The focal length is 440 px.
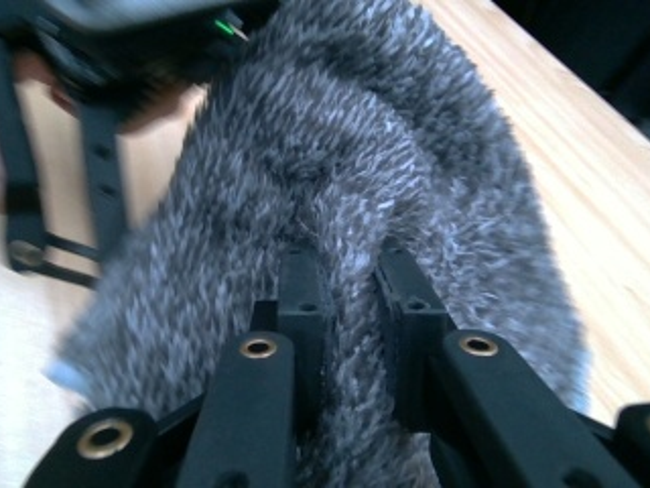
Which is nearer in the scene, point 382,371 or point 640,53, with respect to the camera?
point 382,371

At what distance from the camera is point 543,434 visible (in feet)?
0.170

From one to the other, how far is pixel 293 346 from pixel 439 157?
0.079 metres

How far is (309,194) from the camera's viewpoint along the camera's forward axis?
0.104 metres

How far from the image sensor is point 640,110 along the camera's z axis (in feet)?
5.136

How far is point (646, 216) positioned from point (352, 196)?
0.353 metres

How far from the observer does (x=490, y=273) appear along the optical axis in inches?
4.03

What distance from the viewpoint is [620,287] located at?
29.9 centimetres

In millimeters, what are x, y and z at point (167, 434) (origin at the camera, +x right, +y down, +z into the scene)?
(-22, 26, 59)

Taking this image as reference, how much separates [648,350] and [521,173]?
0.223 meters

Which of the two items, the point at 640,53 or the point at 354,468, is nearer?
the point at 354,468

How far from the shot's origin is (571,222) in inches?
12.82

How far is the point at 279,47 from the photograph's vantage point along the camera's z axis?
113mm

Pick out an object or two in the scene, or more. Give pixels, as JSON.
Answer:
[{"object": "fur", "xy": [384, 131]}]

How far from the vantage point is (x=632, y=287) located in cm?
30.2

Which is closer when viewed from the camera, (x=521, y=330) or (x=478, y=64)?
(x=521, y=330)

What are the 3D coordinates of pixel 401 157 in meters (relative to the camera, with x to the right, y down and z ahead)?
(0.019, -0.022, 0.114)

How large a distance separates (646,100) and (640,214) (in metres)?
1.492
